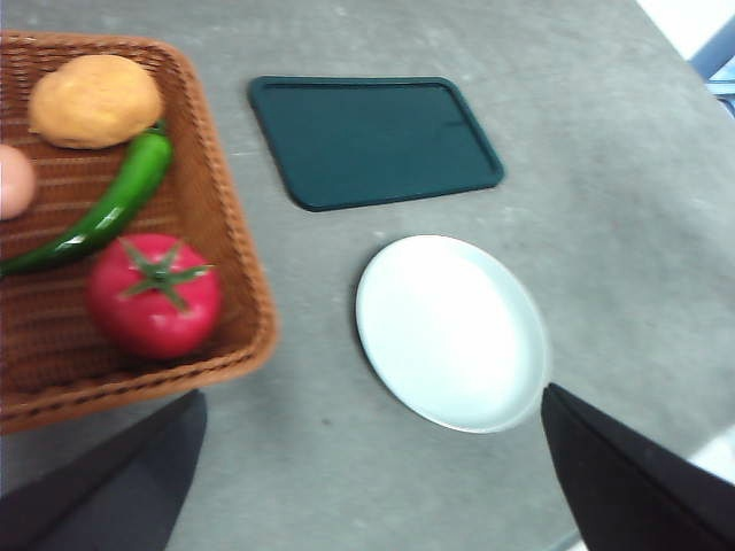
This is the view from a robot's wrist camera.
Give me the depth of the spot at (79,351). Tell me briefly.
Answer:
Approximately 0.348 meters.
Figure out the depth difference between the spot at (439,94) and the closer spot at (17,300)
Tell me briefly.
Answer:
0.293 meters farther.
Relative to the camera, is the spot at (604,286) nearer than the spot at (239,222)?
Answer:
nope
Depth to the spot at (307,266), please. Tell me briefly.
Answer:
Roughly 0.456 meters.
How much distance separates the camera from the spot at (414,504)? Tell me briefly.
Answer:
Around 0.391 meters.
